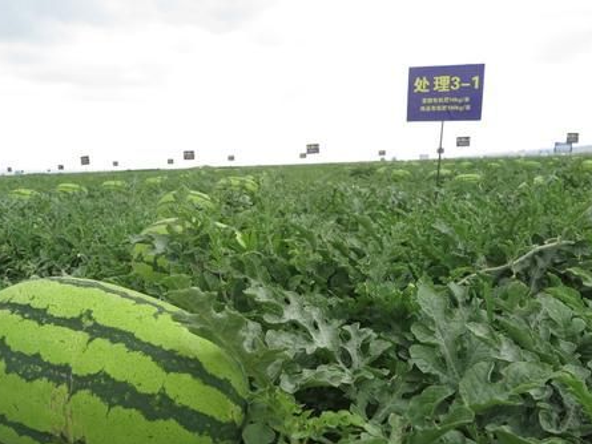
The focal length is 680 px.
(1) Find the distance between the large striped watermelon at x=97, y=384 and the camera.
A: 86 cm
B: 39 cm
Solution: A
(2) Judging from the image, how far is the plant stem at x=519, y=258 from the large striped watermelon at x=97, y=384?
A: 81 cm
B: 49 cm
Solution: A
(3) which of the plant stem at x=519, y=258 and pixel x=153, y=412 does the camera see from farther away
A: pixel x=153, y=412
B: the plant stem at x=519, y=258
Solution: B
(4) Depth-wise, which is further back, pixel x=282, y=266 or pixel x=43, y=436?
A: pixel x=282, y=266
B: pixel x=43, y=436
Solution: A
